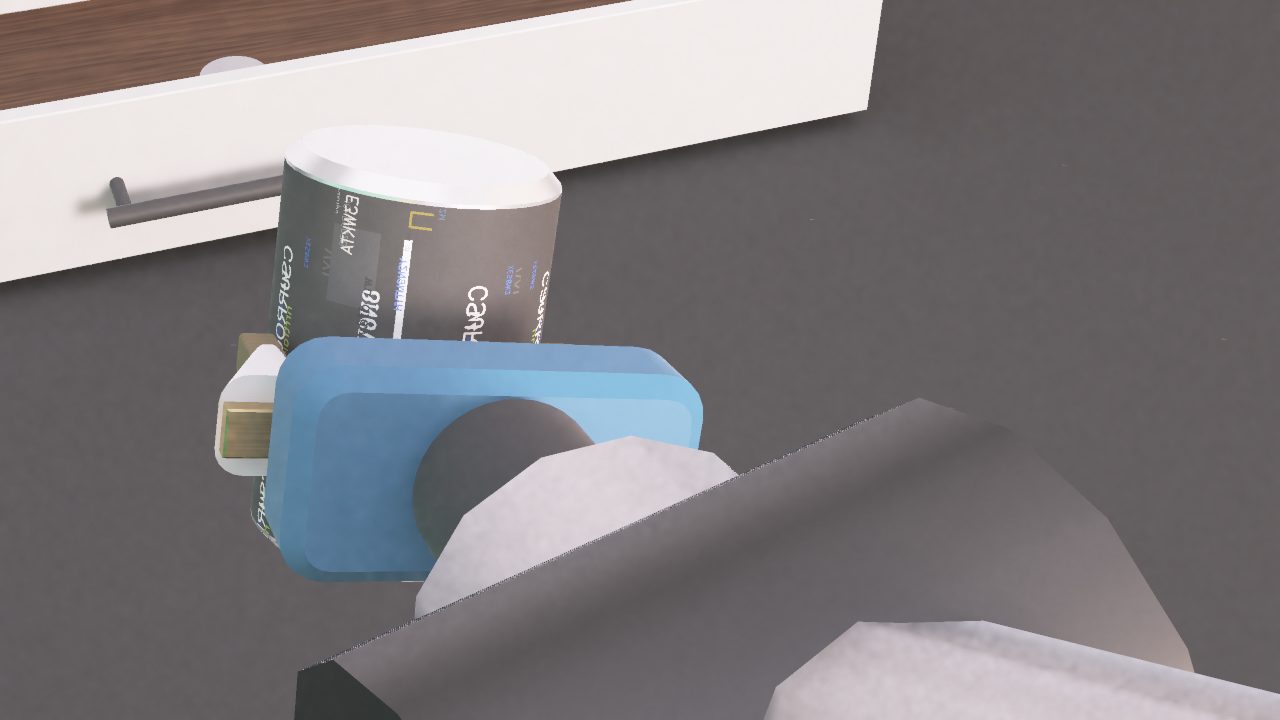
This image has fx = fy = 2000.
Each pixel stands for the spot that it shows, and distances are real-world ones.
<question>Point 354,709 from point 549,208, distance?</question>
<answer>241 mm</answer>
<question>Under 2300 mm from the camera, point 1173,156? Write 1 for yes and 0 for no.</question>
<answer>1</answer>
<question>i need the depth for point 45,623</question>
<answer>936 mm</answer>
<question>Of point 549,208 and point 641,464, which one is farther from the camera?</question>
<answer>Point 549,208</answer>
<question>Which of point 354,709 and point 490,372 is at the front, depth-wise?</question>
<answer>Point 354,709</answer>
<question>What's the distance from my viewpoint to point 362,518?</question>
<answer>455 mm</answer>
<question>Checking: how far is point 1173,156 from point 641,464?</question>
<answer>959 mm</answer>
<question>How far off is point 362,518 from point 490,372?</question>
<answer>44 mm</answer>
